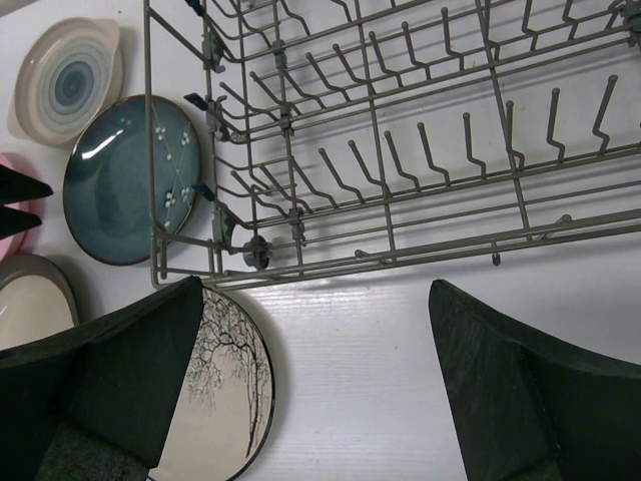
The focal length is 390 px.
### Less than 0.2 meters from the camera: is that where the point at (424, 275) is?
No.

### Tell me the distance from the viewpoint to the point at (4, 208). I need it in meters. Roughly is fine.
~0.46 meters.

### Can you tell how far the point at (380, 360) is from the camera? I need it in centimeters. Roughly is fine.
~38 centimeters.

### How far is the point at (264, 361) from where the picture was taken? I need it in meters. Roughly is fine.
~0.40 meters.

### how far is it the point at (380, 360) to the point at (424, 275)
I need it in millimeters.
~92 millimeters.

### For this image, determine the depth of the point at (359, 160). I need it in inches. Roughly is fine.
~14 inches.

